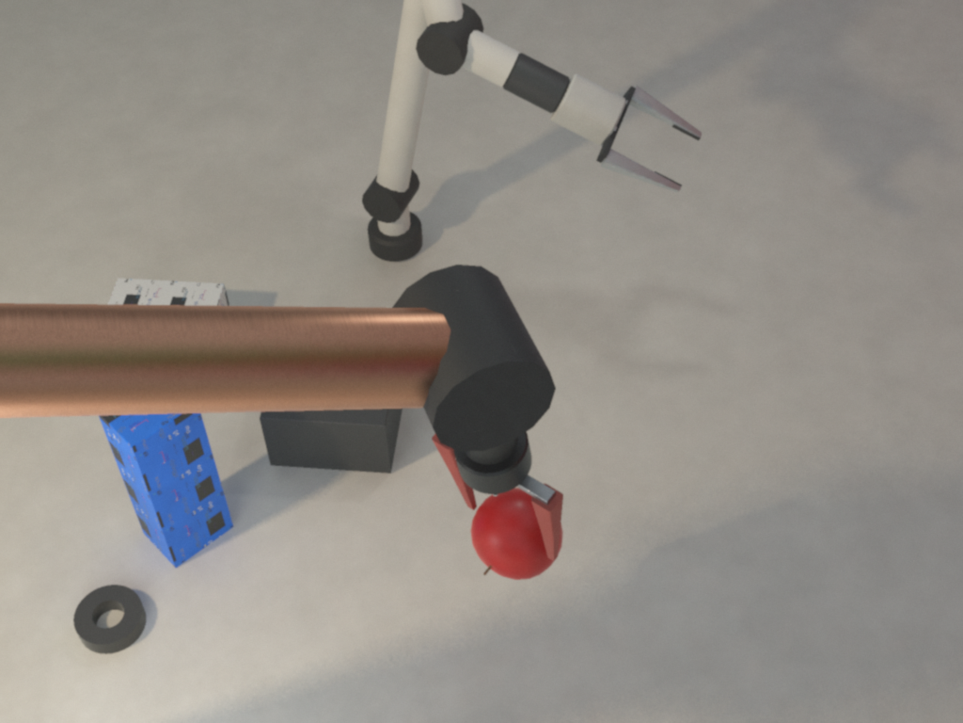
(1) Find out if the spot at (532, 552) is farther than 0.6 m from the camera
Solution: Yes
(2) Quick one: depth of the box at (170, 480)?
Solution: 1.32 m
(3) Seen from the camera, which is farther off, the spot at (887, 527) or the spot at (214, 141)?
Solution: The spot at (214, 141)
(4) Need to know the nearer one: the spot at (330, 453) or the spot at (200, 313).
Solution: The spot at (200, 313)
